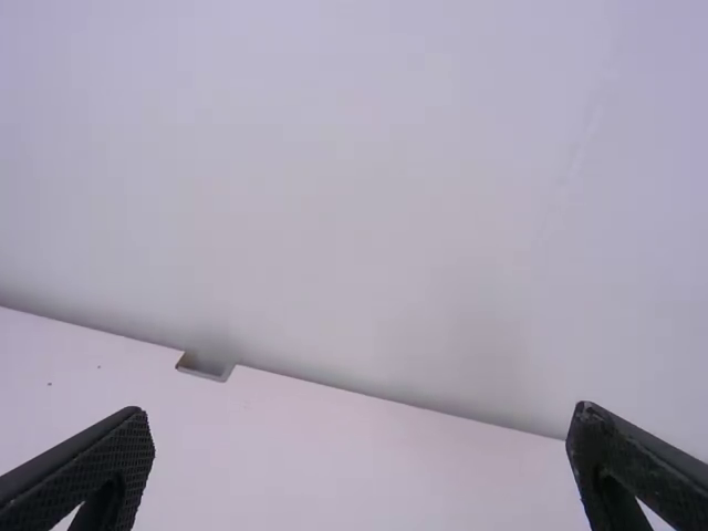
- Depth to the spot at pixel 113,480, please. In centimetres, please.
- Maybe 8.2 cm.
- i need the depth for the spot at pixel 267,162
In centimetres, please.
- Roughly 41.1 cm from the viewpoint.
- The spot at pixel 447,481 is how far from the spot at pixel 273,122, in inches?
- I'd say 15.3 in.
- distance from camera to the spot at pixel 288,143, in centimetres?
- 39.7 cm.
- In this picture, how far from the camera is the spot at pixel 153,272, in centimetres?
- Maybe 50.6 cm.
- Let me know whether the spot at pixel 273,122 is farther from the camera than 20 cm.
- Yes.
